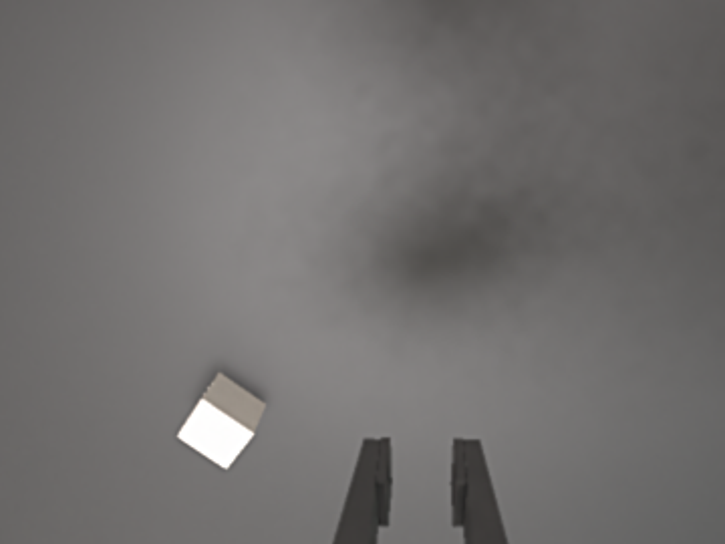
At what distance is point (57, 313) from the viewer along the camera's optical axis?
0.213m

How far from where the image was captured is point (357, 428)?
21.7 cm

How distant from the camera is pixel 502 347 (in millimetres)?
199

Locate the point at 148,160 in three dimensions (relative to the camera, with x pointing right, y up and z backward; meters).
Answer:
(-0.080, 0.042, -0.187)

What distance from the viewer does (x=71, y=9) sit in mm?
170

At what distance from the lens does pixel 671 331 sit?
190 mm

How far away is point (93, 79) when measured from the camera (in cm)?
17.9

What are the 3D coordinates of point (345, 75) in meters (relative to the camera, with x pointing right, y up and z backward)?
(-0.007, 0.066, -0.172)

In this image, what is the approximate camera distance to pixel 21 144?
0.189m

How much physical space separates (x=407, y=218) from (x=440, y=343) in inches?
1.96

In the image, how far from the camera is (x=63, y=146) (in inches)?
7.40

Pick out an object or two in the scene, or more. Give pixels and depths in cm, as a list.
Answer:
- cube (222, 420): 19.3 cm
